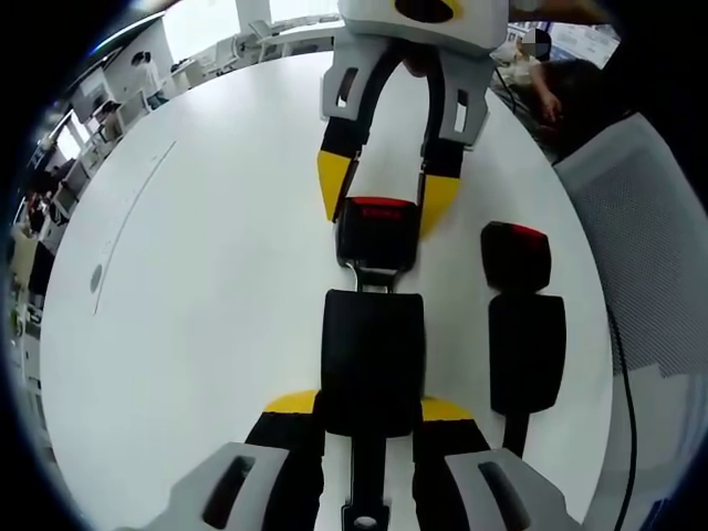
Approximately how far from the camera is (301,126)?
0.22 meters

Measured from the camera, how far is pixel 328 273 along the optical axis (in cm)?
15.9

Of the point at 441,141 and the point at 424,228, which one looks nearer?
the point at 441,141

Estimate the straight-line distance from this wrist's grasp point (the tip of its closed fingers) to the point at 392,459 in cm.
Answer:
5.6

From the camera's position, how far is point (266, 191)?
0.18m

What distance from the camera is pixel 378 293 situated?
0.12m

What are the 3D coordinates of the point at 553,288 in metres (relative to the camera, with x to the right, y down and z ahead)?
(0.169, 0.005, 0.158)

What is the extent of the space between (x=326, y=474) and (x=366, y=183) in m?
0.22

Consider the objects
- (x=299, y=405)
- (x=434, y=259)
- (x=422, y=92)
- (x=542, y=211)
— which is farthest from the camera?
(x=422, y=92)

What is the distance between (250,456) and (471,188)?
0.792 feet

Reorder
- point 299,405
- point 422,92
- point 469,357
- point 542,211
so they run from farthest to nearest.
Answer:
point 422,92
point 542,211
point 469,357
point 299,405

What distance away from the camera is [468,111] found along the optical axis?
0.10 metres

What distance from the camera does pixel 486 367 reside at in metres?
0.14

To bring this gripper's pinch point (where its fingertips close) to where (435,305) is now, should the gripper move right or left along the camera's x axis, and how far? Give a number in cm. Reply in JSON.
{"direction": "right", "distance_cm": 4.5}

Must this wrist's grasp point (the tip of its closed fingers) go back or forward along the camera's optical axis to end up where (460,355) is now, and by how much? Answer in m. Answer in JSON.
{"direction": "forward", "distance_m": 0.025}

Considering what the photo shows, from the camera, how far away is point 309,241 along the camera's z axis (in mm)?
168

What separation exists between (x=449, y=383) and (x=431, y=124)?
0.16m

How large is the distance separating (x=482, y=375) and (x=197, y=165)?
357 millimetres

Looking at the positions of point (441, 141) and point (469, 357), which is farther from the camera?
point (469, 357)

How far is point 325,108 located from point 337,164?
0.04 meters

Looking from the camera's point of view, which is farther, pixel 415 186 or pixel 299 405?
pixel 415 186

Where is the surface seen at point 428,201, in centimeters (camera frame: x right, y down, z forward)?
(4.1, -5.1, 13.7)

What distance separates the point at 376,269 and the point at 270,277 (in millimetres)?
76

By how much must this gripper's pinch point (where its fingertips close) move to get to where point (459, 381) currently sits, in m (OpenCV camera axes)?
(0.060, 0.006, 0.019)

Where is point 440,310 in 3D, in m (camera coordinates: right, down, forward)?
(0.052, 0.019, 0.151)

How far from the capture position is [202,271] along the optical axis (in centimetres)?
15.9

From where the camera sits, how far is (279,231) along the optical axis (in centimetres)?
17.1
